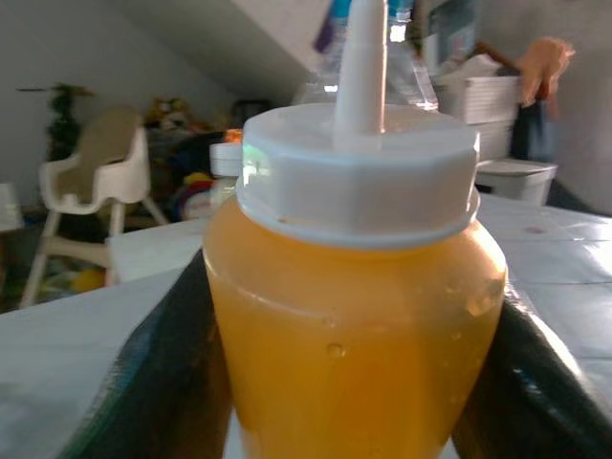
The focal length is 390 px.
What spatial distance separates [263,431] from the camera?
0.065 metres

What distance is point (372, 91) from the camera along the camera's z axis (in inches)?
2.36

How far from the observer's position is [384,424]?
0.058 meters

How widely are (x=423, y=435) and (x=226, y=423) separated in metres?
0.034

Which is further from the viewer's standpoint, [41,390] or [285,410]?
[41,390]

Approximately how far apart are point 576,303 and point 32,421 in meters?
0.393

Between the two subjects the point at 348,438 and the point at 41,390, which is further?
the point at 41,390

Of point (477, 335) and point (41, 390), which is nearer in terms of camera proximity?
point (477, 335)

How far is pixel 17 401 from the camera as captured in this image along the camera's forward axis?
228mm

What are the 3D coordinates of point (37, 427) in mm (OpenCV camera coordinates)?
(-143, 109, 209)

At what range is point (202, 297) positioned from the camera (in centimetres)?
6.5

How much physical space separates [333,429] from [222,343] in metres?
0.022

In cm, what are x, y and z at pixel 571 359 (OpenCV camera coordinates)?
(4.2, 2.1, 6.2)

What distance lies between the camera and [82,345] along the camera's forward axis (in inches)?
10.78

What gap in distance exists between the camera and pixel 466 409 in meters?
0.067

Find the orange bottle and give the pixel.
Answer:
[355, 354]

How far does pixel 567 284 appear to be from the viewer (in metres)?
0.357

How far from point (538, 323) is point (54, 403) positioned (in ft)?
0.849
